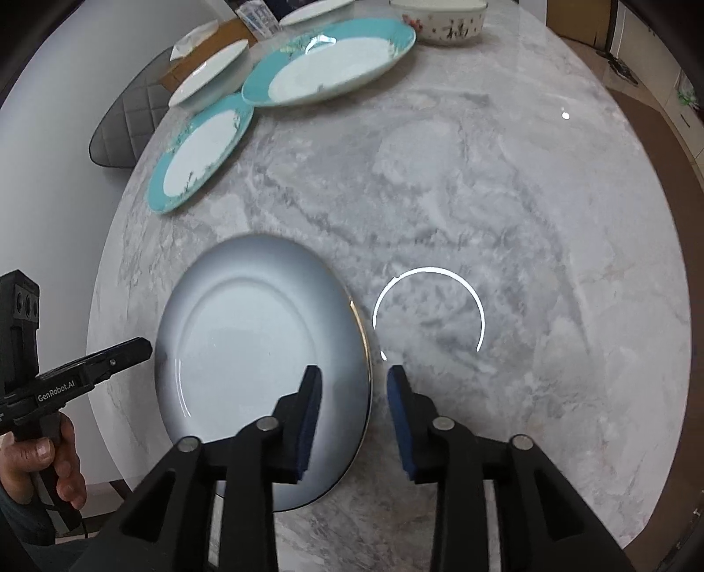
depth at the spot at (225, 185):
23.0 centimetres
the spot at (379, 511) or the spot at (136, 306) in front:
the spot at (379, 511)
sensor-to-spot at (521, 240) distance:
13.9 centimetres
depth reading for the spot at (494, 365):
13.2 centimetres
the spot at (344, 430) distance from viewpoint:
14.0 centimetres
